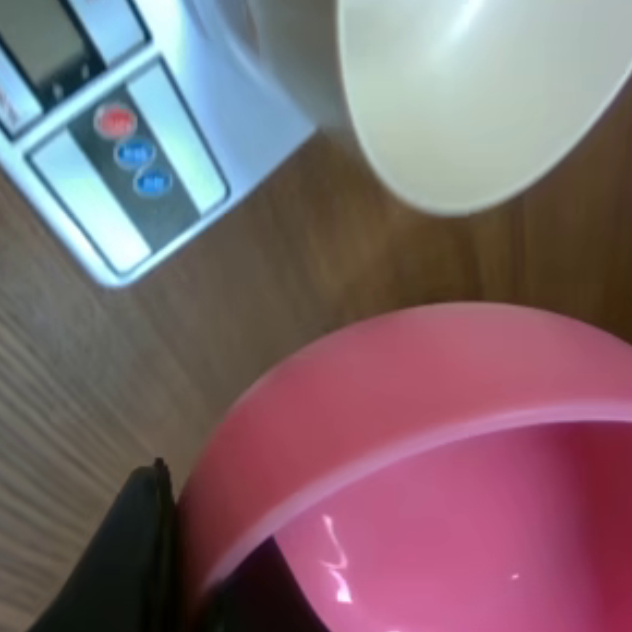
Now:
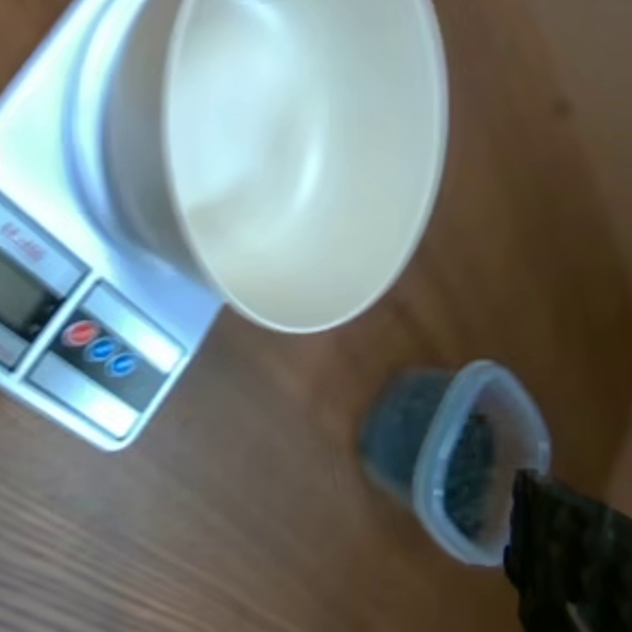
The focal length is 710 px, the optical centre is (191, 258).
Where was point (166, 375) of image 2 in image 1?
[199, 216]
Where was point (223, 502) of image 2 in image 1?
[208, 386]
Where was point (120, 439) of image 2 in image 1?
[120, 275]
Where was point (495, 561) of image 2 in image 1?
hidden
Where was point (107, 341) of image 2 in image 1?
[142, 144]
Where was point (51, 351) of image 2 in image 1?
[68, 132]
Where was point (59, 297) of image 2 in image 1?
[103, 61]
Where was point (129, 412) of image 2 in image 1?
[140, 246]
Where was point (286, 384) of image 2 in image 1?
[321, 278]
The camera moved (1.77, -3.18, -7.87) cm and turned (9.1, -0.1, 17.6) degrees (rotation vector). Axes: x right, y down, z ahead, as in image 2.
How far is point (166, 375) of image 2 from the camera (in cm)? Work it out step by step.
Same point in image 1: (199, 216)
Lens distortion: small
With the camera's turn undone = (199, 216) rotated by (-9.1, 0.1, -17.6) degrees = (204, 327)
Disparity in y = 327 − 375 = -48 px
Pixels from centre = 327 − 258 = 69 px
Depth = (focal length × move down − pixels from centre × move ahead) / disparity = (710 × (-3.18) − 69 × (-7.87)) / (-48) = (-2257.8 − (-543.03)) / (-48) = -1714.77 / (-48) = 35.7 cm
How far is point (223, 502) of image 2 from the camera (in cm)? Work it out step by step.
Same point in image 1: (208, 386)
Lens distortion: small
With the camera's turn undone = (208, 386) rotated by (-9.1, 0.1, -17.6) degrees = (267, 493)
Disparity in x = 267 − 223 = 44 px
Pixels from centre = 267 − 191 = 76 px
Depth = (focal length × move right − pixels from centre × move ahead) / disparity = (710 × 1.77 − 76 × (-7.87)) / 44 = (1256.7 − (-598.12)) / 44 = 1854.82 / 44 = 42.2 cm
